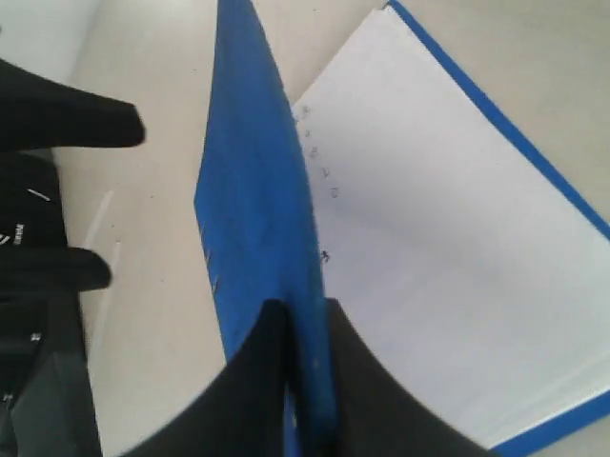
**Question:** Find the real distance, not the image one, between the surface at 420,179 and the surface at 553,150.
**Answer:** 0.051 metres

**Question:** how far away is the surface at 450,439 from the camera in this shot
**Answer:** 0.062 metres

**Question:** Find the distance between the surface at 543,248 and the surface at 450,439.
**Answer:** 0.104 metres

**Question:** What distance separates the surface at 543,248 from the camera?
**Answer:** 0.149 metres

